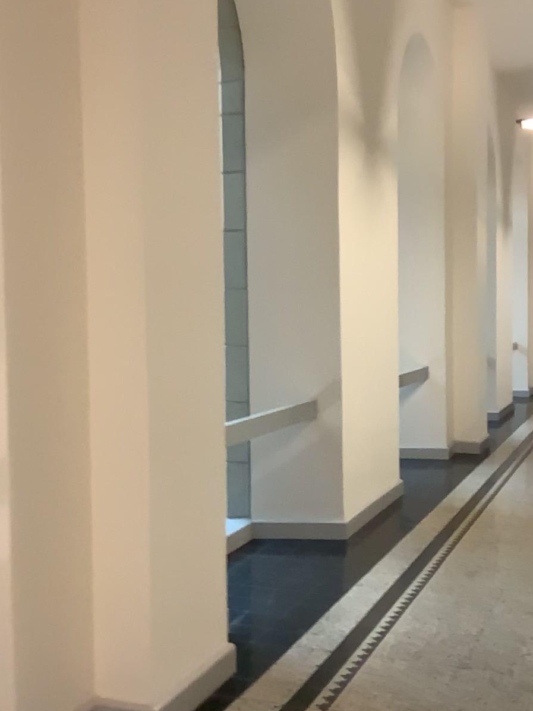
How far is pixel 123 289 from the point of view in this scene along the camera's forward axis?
3.43 metres

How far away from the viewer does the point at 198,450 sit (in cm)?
379

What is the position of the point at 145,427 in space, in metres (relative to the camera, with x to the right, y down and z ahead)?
(-0.44, 0.26, 3.44)

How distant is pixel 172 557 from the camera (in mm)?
3573

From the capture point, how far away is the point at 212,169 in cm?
391

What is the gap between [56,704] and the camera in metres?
3.37

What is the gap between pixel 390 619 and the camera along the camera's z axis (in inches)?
184

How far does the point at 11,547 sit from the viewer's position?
3124mm

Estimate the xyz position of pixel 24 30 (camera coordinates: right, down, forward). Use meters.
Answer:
(-0.80, -1.08, 3.19)

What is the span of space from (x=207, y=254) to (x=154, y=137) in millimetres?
568

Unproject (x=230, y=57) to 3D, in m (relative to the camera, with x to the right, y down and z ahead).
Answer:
(-0.15, -1.25, 3.99)

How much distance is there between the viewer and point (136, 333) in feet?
11.2

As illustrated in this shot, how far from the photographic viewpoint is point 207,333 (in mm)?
3842
